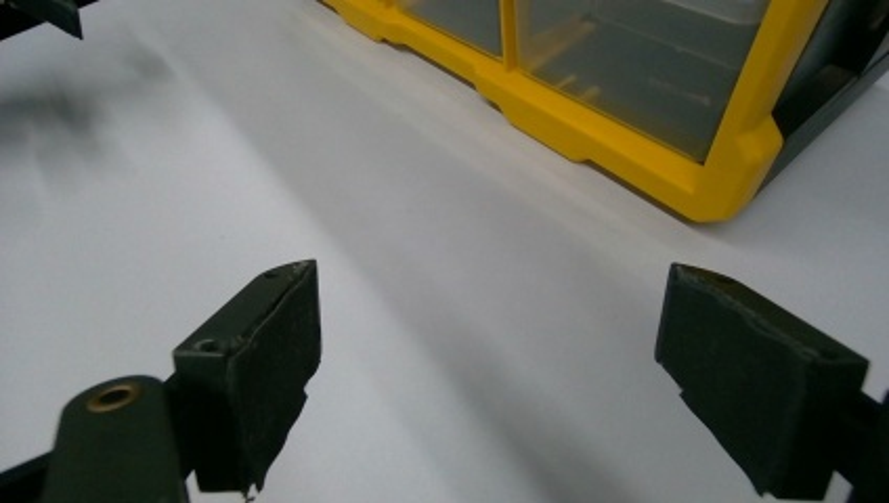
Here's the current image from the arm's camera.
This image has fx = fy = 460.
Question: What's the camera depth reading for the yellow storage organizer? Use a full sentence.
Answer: In camera coordinates, the yellow storage organizer has a depth of 18.0 centimetres.

